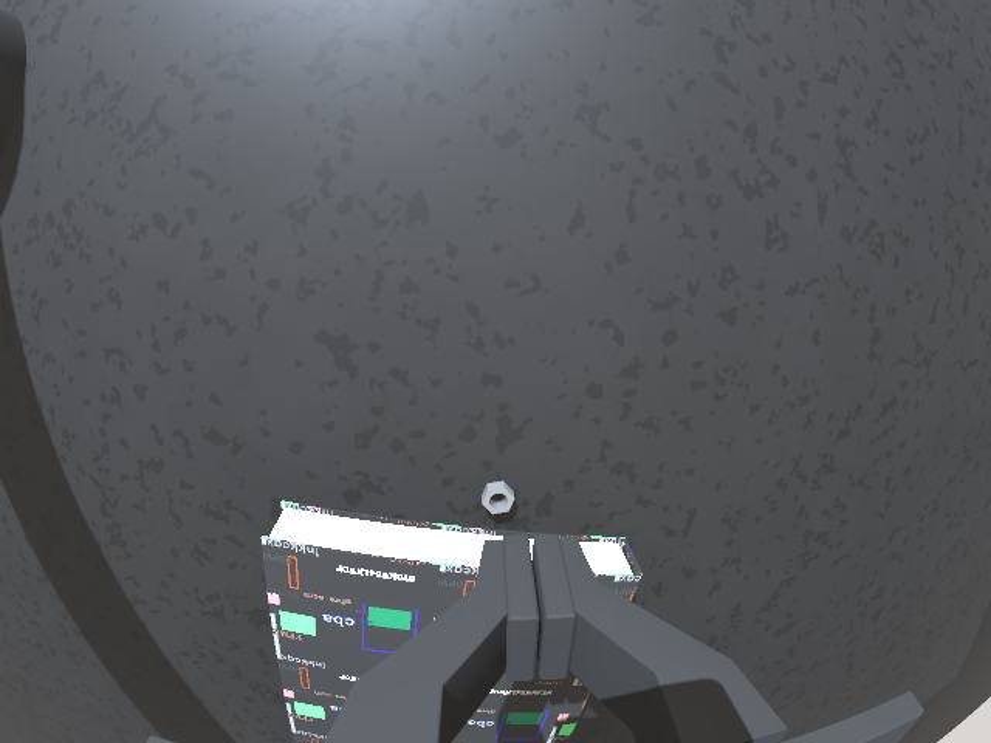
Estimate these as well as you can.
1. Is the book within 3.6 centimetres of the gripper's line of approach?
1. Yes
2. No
2.
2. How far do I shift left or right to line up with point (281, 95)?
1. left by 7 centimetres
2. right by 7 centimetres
1.
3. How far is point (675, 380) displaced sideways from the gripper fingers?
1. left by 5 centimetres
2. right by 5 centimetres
2.
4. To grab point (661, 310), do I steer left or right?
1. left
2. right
2.
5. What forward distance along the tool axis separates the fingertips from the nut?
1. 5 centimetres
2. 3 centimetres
1.
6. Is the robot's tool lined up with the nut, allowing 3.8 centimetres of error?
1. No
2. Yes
2.
